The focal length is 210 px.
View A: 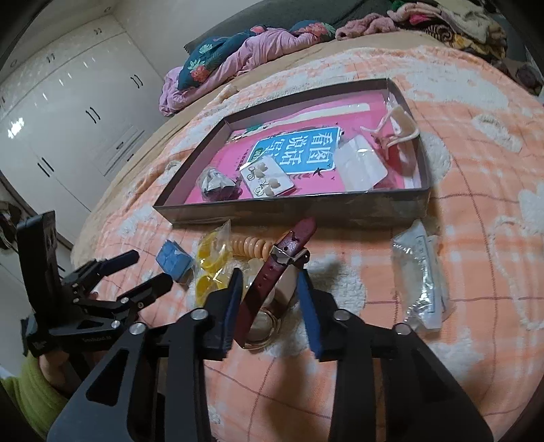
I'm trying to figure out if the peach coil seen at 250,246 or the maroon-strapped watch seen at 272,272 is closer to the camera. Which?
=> The maroon-strapped watch.
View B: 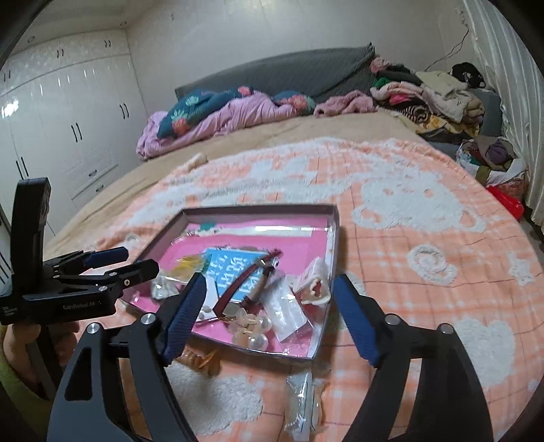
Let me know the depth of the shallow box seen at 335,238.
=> About 26.3 cm.
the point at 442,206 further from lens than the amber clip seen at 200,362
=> Yep.
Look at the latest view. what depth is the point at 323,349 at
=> About 17.4 cm.
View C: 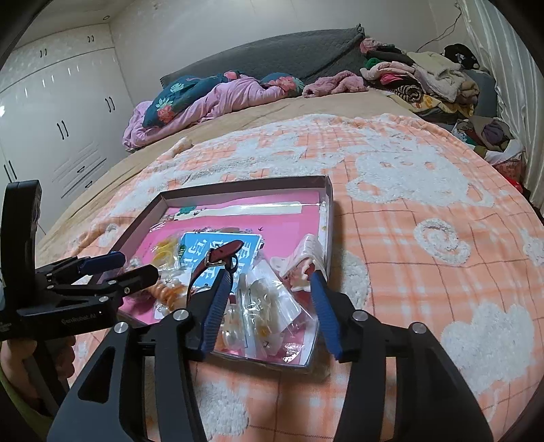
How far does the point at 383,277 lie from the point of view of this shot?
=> About 16.9 cm.
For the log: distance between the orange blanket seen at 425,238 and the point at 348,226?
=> About 9.4 cm.
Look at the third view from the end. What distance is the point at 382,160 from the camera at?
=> About 15.5 cm.
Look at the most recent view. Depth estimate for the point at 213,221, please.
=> About 30.4 cm.
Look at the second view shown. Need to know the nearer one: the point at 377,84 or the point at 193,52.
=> The point at 377,84.
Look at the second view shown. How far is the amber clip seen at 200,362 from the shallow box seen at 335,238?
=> About 22.2 cm.
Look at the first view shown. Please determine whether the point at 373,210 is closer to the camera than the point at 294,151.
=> Yep.
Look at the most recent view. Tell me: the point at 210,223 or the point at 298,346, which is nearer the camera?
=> The point at 298,346.
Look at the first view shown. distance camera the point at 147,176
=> About 45.5 cm.
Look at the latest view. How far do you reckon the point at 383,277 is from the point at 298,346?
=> About 9.8 cm.
